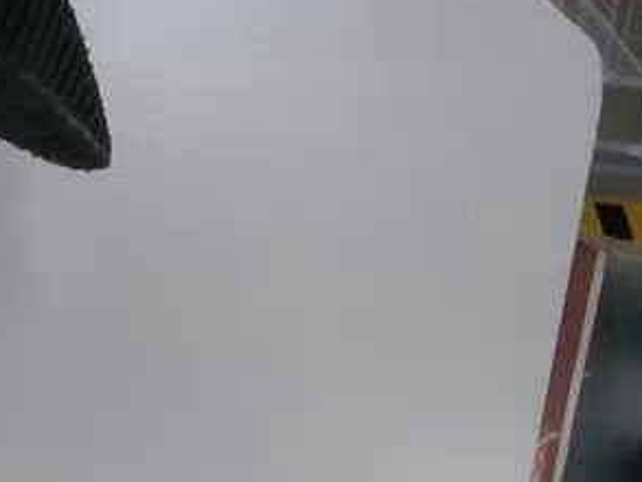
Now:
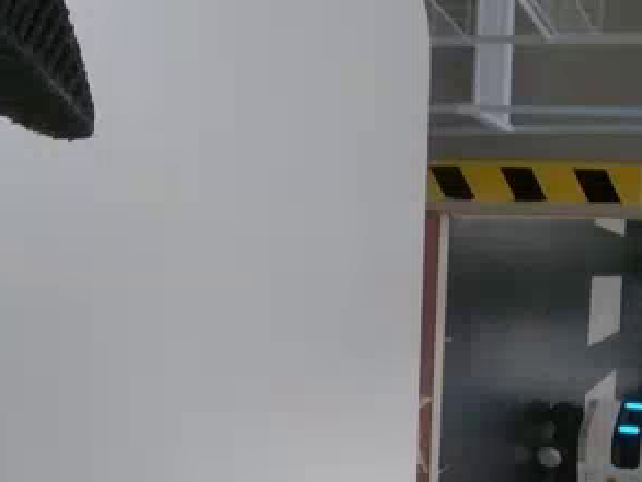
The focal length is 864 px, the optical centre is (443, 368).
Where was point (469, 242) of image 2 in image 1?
[625, 279]
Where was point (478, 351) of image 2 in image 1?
[615, 390]
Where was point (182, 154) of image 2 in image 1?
[324, 209]
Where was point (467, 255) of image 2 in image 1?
[620, 292]
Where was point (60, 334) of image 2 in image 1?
[176, 377]
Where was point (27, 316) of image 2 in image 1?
[147, 358]
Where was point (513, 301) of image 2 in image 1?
out of view
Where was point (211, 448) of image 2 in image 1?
out of view
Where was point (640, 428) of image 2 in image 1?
out of view
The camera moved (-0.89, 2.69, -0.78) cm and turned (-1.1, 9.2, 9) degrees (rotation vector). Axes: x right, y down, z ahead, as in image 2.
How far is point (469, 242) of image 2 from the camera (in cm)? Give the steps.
In image 1: (625, 279)
Lens distortion: small
Corrected for the turn = (625, 279) rotated by (1.1, -9.2, -9) degrees = (467, 248)
Parallax in y = 248 - 242 = 6 px, too small to triangulate
Depth: about 361.1 cm
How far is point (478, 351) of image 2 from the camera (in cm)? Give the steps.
In image 1: (615, 390)
Lens distortion: small
Corrected for the turn = (615, 390) rotated by (1.1, -9.2, -9) degrees = (475, 357)
Parallax in y = 357 - 351 = 6 px, too small to triangulate
Depth: about 384.0 cm
